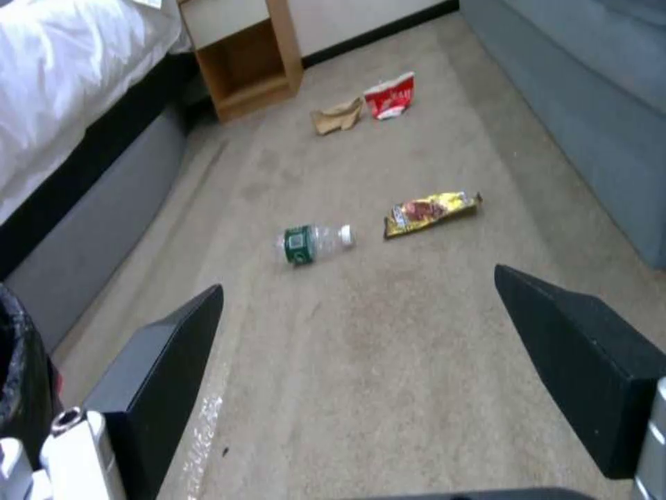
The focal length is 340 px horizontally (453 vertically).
Where along the depth axis is the paper at (338, 115), counting from the camera?
119.7 centimetres
Which object, the bottle at (316, 244) or the spot at pixel (230, 420), has more distance to the camera?
the bottle at (316, 244)
the spot at pixel (472, 464) further than 60 centimetres from cam
no
In this picture, how far from the camera is the spot at pixel (174, 45)?
147.2 centimetres
Taking 71 centimetres as the threshold, is the spot at pixel (97, 66) beyond it from the camera?
yes
Estimate how far from the lens the spot at pixel (165, 437) is.
8.4 centimetres
Distance between the paper at (338, 115) and the bottle at (316, 244) please
55.2 centimetres
Quick one: depth of the spot at pixel (243, 104)?
166.1 centimetres
